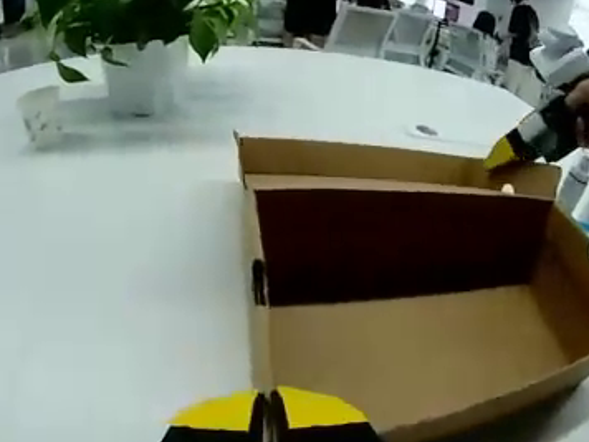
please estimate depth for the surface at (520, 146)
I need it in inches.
~12.3 inches
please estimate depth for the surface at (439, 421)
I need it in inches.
~4.7 inches
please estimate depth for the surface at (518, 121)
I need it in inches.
~30.7 inches
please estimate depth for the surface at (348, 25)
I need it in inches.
~71.8 inches
